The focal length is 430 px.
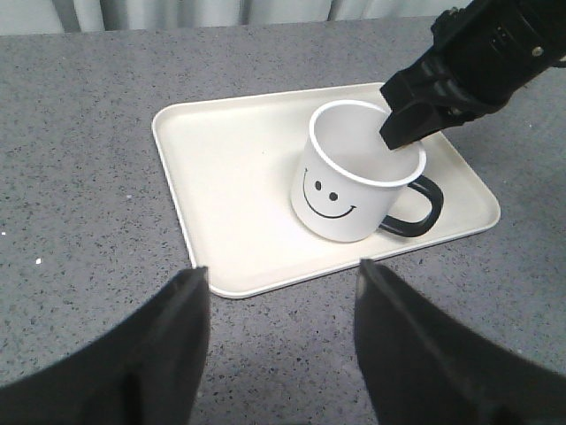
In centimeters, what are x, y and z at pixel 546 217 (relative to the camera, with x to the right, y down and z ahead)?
(26.7, 2.5, 44.5)

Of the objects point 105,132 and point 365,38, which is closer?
point 105,132

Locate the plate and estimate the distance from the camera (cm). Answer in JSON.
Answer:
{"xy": [230, 177], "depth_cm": 39.9}

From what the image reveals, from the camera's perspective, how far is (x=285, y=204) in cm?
39.0

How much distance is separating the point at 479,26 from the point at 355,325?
22.3cm

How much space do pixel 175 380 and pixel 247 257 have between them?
25.9 centimetres

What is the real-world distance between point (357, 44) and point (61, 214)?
437 millimetres

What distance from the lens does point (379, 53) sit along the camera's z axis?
59.6 cm

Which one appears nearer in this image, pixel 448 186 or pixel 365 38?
pixel 448 186

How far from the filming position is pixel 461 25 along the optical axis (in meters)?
0.27

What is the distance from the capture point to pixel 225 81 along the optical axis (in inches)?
19.43

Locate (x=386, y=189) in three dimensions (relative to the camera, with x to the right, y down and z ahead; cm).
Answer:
(7.4, -0.3, 31.6)

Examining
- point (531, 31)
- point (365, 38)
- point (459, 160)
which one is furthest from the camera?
point (365, 38)

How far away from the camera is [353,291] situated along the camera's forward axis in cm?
34.6

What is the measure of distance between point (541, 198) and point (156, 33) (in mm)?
475

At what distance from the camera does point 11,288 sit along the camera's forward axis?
301 mm

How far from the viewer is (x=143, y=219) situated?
355 millimetres

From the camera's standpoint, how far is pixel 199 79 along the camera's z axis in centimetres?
48.7
